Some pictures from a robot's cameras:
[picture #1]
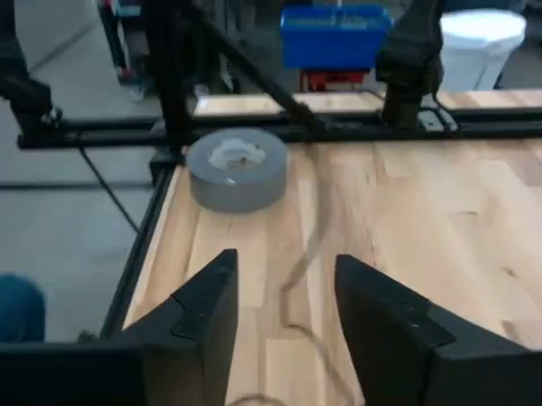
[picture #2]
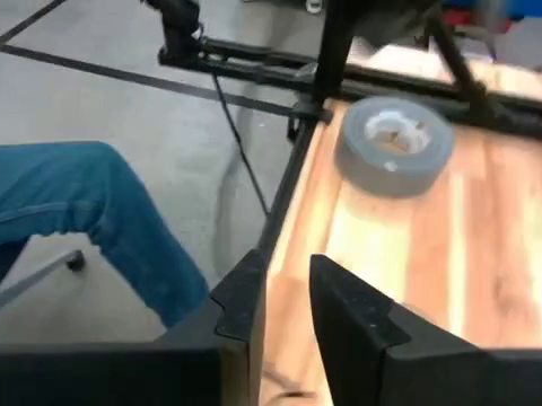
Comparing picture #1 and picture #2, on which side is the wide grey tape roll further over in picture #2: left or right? right
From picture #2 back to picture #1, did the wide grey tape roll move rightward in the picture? no
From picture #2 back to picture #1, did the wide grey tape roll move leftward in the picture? yes
